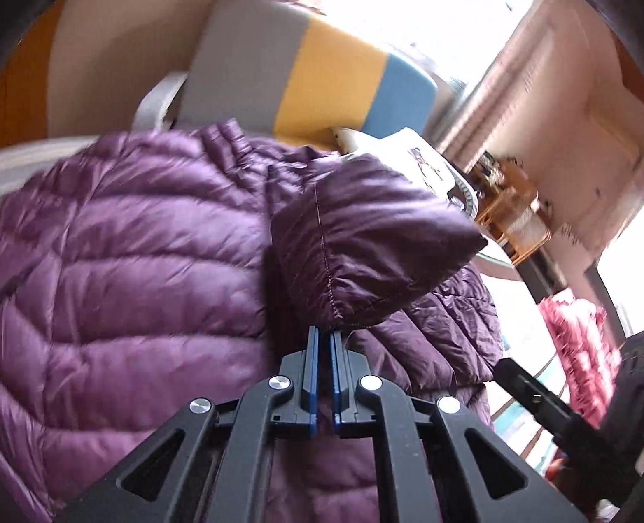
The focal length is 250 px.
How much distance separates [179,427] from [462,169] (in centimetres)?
176.5

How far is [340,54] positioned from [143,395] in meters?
1.098

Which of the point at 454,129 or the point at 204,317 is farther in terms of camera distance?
the point at 454,129

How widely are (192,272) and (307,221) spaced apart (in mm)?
79

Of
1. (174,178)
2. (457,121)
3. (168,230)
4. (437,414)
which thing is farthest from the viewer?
(457,121)

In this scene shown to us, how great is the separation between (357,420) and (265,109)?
983 mm

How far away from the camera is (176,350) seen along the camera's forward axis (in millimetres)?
110

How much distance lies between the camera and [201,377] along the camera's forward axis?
10.9 cm

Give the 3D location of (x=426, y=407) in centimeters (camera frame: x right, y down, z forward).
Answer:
(3.6, 4.9, 7.1)

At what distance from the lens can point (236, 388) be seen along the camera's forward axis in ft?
0.380

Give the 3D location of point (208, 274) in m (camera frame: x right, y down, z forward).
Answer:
(-0.072, 0.008, 0.149)

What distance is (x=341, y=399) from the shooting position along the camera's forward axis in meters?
0.075

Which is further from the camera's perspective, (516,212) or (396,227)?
(516,212)

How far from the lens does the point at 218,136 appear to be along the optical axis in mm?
234

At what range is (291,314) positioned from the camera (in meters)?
0.163

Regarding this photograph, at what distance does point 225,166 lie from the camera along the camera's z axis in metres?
0.218

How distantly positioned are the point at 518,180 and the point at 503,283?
1.711m

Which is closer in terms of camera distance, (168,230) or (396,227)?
(396,227)

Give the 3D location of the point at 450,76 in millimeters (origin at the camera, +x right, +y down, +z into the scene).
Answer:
(796, -1157, 1104)

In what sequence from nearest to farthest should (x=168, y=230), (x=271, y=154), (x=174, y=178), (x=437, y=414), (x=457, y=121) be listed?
1. (x=437, y=414)
2. (x=168, y=230)
3. (x=174, y=178)
4. (x=271, y=154)
5. (x=457, y=121)

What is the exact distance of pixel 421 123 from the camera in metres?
1.086

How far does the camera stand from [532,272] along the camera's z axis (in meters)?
1.728

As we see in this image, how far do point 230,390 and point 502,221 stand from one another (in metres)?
1.745
